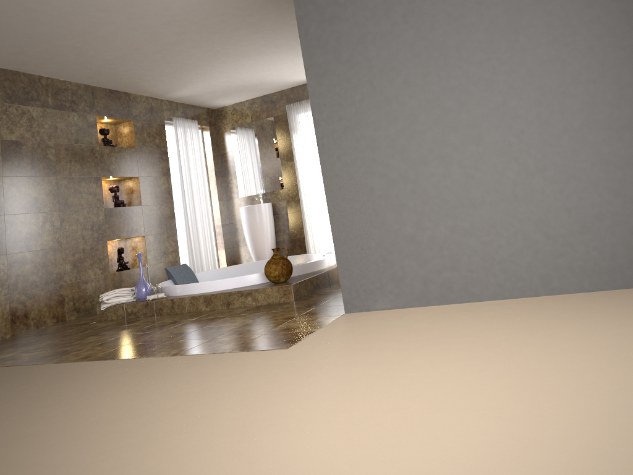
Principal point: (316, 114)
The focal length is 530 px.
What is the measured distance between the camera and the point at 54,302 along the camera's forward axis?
5167 millimetres

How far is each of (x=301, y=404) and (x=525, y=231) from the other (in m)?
1.60

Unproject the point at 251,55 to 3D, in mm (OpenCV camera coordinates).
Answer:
(-738, -676, 6103)

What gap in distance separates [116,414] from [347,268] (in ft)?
5.08

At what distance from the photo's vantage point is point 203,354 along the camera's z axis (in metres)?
2.70

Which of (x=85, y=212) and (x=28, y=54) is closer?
(x=28, y=54)

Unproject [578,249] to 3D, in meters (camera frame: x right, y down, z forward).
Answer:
(1.32, 0.68, 2.68)

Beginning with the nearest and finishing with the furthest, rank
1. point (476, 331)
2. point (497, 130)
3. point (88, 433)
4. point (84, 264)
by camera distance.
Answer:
point (88, 433) < point (476, 331) < point (497, 130) < point (84, 264)

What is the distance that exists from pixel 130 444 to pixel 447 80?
228 cm

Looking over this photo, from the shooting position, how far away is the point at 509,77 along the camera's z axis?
2.91 metres

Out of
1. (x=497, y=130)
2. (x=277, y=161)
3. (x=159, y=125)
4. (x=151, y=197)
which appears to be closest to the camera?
(x=497, y=130)

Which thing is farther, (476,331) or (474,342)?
(476,331)

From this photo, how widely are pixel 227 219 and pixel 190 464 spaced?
6.74 meters

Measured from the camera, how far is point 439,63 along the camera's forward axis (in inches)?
121

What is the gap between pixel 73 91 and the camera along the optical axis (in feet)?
19.6

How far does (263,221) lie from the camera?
739cm

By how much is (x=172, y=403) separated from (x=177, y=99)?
5.80 metres

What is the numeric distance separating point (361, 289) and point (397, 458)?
191 cm

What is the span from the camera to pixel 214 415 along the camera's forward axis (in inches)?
68.8

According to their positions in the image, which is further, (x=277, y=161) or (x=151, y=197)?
(x=277, y=161)

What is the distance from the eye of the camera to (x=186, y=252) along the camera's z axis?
7954 mm

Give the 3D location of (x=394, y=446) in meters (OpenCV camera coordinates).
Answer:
(0.19, 0.81, 1.31)

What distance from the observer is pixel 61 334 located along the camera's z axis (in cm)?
433
